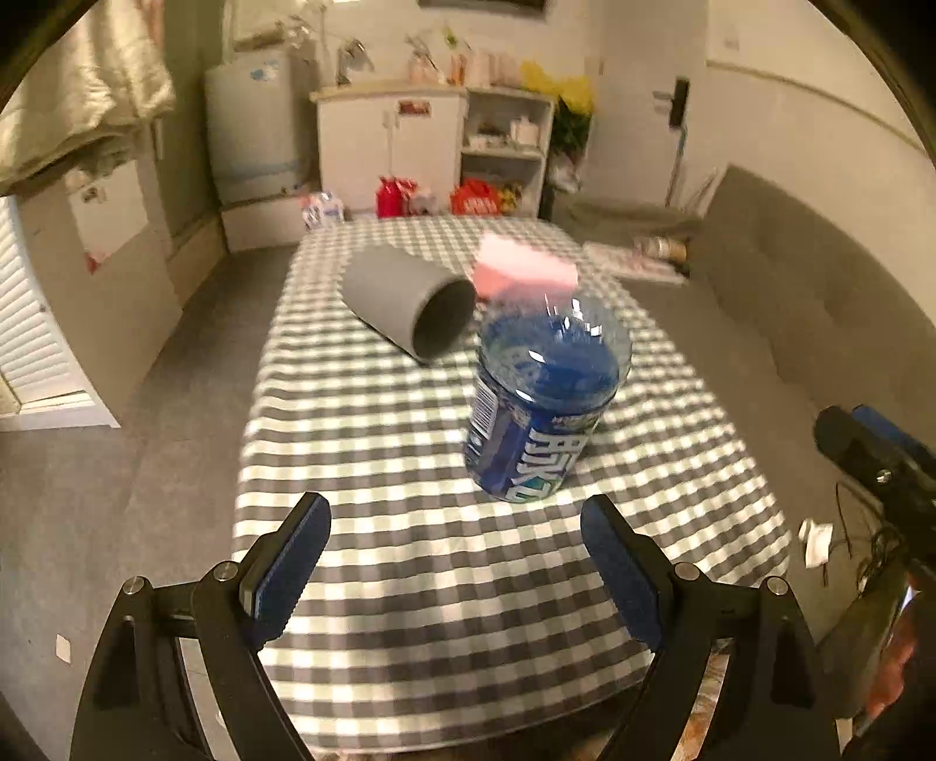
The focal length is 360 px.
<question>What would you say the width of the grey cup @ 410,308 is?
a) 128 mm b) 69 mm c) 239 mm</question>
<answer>b) 69 mm</answer>
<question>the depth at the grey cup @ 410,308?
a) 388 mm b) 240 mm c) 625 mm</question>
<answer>b) 240 mm</answer>
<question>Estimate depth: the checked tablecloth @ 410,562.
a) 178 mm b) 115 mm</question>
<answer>a) 178 mm</answer>
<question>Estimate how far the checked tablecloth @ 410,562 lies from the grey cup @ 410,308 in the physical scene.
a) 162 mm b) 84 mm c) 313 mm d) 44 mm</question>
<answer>a) 162 mm</answer>
